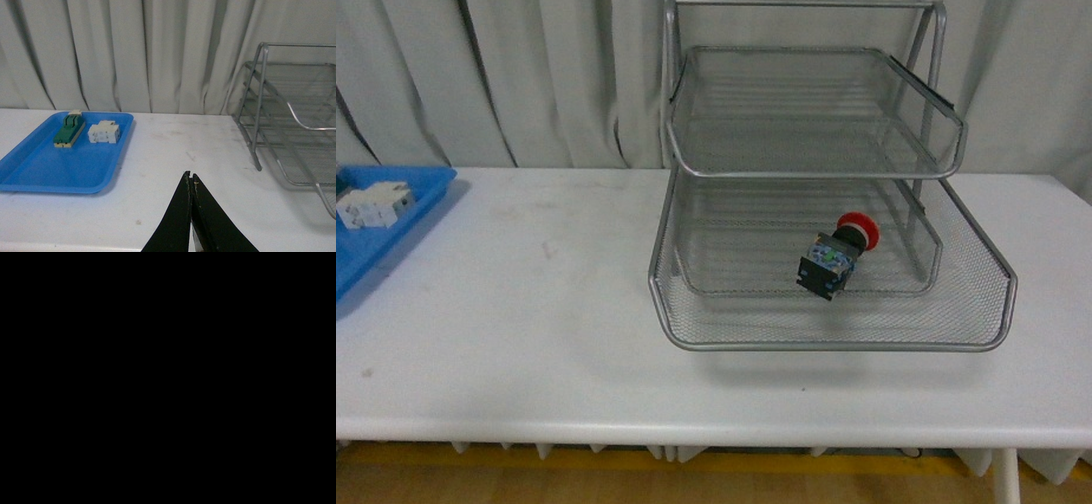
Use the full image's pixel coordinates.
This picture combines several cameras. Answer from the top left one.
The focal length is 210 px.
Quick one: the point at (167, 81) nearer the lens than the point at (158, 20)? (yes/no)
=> no
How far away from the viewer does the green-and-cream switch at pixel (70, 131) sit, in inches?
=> around 22.5 inches
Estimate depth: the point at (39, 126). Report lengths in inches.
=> around 23.4 inches
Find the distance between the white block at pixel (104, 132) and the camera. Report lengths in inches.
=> around 21.9 inches
